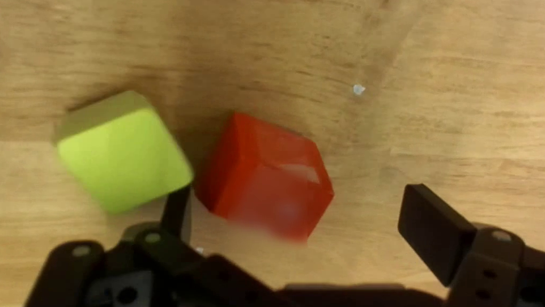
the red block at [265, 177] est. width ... 49 millimeters
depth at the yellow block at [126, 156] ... 121 millimeters
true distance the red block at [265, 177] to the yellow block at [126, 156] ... 46 millimeters
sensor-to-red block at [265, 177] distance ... 133 millimeters
